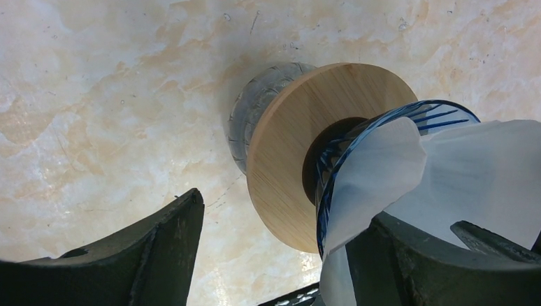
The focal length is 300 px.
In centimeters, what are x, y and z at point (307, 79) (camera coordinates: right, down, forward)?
(1.9, -3.8, 15.5)

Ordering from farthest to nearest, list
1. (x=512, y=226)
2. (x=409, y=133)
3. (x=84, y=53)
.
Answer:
(x=84, y=53) > (x=512, y=226) > (x=409, y=133)

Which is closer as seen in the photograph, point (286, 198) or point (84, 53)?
point (286, 198)

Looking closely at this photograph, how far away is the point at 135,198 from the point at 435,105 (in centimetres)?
22.9

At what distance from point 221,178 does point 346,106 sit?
0.476ft

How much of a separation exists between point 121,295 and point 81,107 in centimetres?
19.6

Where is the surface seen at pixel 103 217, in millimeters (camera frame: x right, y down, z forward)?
(-139, 54, 248)

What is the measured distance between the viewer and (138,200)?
25.3 centimetres

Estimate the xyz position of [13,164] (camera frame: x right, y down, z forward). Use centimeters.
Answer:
(-18.6, 0.8, 21.6)

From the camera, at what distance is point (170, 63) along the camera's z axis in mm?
231

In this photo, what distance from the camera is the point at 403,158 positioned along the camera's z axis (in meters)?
0.098

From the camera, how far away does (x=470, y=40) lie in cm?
31.8

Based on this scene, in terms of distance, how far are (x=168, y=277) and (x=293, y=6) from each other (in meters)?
0.225

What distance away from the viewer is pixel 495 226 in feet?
0.466

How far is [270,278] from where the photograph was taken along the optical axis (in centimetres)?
32.7

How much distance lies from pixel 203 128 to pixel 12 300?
215mm

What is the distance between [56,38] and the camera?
0.203 m

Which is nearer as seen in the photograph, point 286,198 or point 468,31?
point 286,198

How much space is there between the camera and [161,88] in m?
0.234

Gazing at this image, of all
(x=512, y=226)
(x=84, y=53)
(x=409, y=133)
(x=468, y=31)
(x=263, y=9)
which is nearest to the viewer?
(x=409, y=133)

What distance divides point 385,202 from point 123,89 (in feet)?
0.675

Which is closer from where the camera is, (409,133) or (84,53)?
(409,133)

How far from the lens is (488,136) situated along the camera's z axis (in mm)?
125
